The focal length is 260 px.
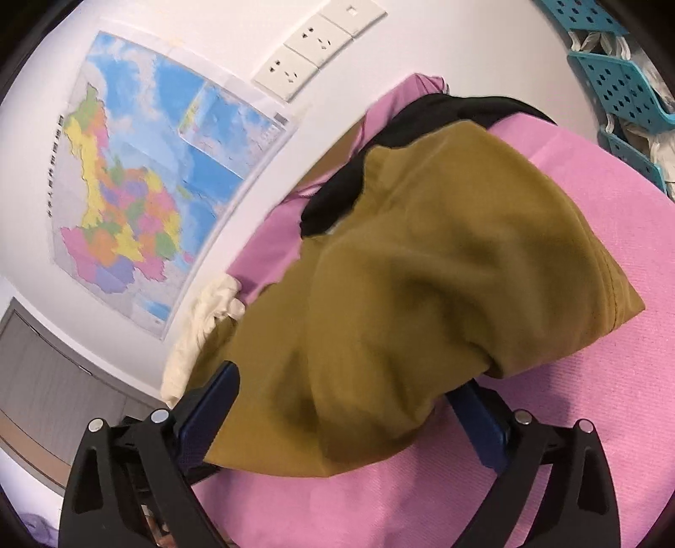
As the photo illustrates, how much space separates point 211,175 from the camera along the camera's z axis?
1.634 feet

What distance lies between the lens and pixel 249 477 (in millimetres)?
257

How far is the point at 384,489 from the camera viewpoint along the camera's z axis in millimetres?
135

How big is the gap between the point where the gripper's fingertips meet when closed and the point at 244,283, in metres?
0.559

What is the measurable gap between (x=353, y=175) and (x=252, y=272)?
0.383 meters

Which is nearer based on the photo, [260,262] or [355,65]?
[355,65]

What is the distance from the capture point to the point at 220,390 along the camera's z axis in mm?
91

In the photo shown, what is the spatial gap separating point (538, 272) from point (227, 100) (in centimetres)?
57.6

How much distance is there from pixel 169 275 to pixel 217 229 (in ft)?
0.833

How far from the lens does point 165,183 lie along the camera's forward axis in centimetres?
48.6

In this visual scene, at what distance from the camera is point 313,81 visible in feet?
1.278

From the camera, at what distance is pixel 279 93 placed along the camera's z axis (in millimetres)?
399

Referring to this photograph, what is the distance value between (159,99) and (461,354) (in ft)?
2.171

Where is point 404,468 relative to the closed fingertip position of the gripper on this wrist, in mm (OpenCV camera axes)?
(41, 78, 4)

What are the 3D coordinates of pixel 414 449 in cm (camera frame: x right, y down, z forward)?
(4.7, 10.1, 13.5)

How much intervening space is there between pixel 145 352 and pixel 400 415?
129.6 cm

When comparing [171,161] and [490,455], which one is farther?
[171,161]

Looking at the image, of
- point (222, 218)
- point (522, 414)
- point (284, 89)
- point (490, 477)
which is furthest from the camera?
point (222, 218)

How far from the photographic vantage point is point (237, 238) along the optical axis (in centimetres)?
61.2

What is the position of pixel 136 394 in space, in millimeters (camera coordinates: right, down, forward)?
(-1277, 672, 1170)

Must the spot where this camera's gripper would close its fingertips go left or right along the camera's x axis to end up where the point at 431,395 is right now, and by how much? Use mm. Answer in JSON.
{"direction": "right", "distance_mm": 34}

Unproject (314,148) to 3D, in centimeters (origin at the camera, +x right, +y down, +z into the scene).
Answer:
(-5.0, -29.2, 48.8)

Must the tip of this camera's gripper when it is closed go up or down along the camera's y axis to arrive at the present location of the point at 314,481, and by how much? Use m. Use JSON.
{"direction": "down", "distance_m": 0.135}

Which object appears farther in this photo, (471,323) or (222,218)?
(222,218)

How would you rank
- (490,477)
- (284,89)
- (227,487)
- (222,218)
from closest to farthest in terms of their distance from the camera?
(490,477) < (227,487) < (284,89) < (222,218)

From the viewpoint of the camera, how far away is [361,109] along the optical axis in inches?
17.22
